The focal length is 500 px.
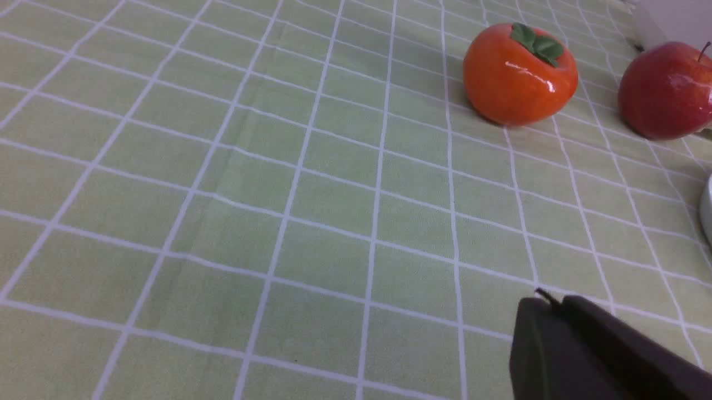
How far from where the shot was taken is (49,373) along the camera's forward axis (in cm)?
17.1

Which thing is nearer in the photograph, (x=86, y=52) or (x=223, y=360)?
(x=223, y=360)

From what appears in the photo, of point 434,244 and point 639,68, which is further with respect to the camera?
point 639,68

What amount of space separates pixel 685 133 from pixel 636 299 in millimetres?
209

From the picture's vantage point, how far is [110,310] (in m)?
0.192

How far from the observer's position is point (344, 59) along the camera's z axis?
37.9 cm

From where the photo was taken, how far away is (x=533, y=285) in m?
0.277

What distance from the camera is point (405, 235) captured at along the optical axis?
0.272 meters

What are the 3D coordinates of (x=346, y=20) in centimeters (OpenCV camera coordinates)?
(-1.1, -15.7, 42.3)

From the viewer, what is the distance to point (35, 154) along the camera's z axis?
23.0 centimetres

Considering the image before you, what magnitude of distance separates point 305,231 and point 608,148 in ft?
0.968

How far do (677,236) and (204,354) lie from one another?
33.2 cm

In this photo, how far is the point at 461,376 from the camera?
223 millimetres

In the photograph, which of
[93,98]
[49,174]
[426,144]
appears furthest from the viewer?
[426,144]

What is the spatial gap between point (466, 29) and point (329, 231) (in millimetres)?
325

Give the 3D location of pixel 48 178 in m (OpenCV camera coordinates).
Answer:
(-0.138, -0.012, 0.223)

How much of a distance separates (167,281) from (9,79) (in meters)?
0.146

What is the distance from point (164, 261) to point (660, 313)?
0.899 ft

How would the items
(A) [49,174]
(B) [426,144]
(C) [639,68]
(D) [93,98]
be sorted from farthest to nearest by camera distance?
(C) [639,68] > (B) [426,144] > (D) [93,98] > (A) [49,174]

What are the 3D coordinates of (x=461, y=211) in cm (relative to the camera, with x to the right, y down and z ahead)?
(6.1, 0.3, 30.1)

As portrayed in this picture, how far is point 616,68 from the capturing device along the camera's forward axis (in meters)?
0.553

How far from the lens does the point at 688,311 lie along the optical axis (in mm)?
306

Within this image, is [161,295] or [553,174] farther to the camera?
[553,174]
